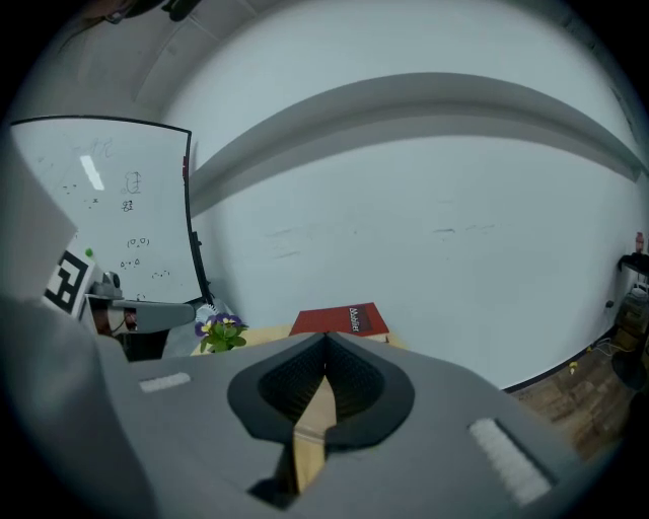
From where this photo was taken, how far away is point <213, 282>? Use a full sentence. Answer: Measured from the camera, point <213, 282> is 89 cm away.
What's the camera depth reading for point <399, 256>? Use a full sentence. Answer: Measured from the camera, point <399, 256> is 51 cm away.
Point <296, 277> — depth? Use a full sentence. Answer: From the lens, point <296, 277> is about 66 cm away.
